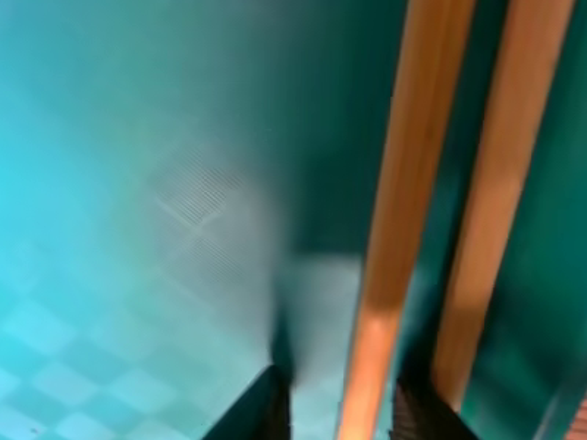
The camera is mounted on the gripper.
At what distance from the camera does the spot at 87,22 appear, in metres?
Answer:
0.067 metres
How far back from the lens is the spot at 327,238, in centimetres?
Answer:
7.9 centimetres
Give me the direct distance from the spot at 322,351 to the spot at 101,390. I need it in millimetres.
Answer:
53 millimetres
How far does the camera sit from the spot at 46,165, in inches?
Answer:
3.2 inches
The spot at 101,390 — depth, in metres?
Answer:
0.111 metres
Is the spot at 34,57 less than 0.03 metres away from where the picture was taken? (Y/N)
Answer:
N
